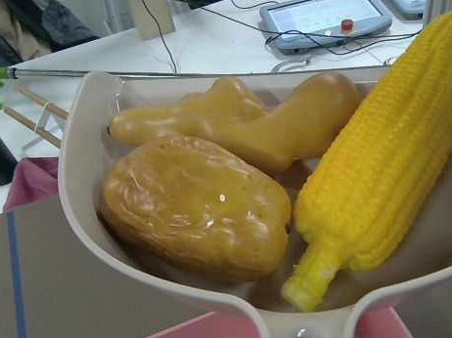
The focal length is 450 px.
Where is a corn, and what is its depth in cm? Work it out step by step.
Location: (359, 202)
Endpoints: (348, 123), (436, 182)
Size in the image = sqrt((436 - 348)^2 + (182 - 123)^2) = 106 px
Physical size ≈ 4.7 cm
Depth = focal length * physical size / size in the image = 450 * 4.7 / 106 = 20.0 cm
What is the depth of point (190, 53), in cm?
117.9
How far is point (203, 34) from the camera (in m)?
1.229
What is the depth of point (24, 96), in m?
1.122
